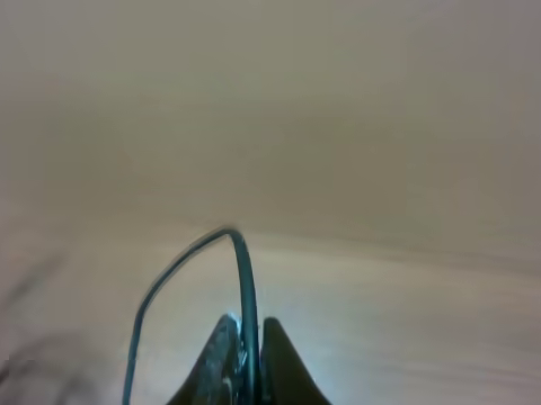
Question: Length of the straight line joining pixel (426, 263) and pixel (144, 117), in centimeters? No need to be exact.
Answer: About 48 cm

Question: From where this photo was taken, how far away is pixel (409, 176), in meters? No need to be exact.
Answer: About 0.46 m

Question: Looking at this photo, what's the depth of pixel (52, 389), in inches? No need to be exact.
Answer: About 18 in

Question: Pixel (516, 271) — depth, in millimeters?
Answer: About 599 mm

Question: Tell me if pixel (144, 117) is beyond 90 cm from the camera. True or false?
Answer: False

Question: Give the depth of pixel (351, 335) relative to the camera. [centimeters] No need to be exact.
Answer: About 53 cm

